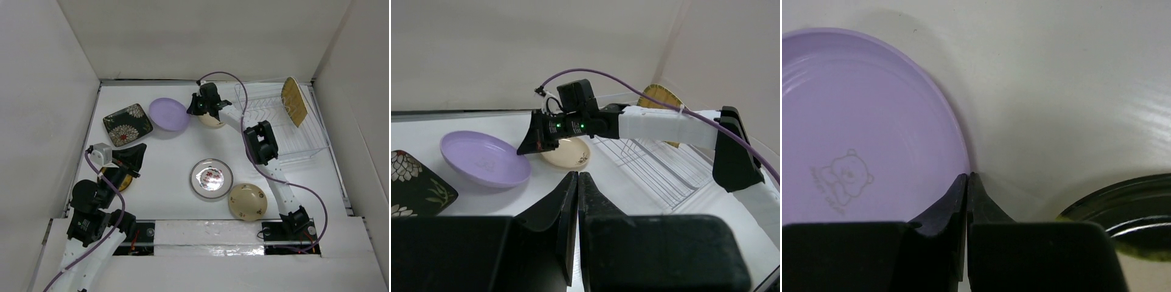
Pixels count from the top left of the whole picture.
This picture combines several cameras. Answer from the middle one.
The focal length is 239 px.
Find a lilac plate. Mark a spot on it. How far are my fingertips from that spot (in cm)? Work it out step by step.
Where the fingertips would meet: pixel (577, 175), depth ≈ 14.9 cm
Lilac plate: pixel (482, 159), depth ≈ 55.2 cm
Forward = object depth - fingertip depth = 55.2 - 14.9 = 40.3 cm
Right of the fingertips ≈ -23.8 cm
Down from the fingertips ≈ 0.8 cm
Total distance = √(forward² + right² + down²) = √(40.3² + (-23.8)² + 0.8²) = 46.8 cm
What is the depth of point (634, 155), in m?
0.759
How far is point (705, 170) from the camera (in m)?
0.806
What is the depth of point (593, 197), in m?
0.097
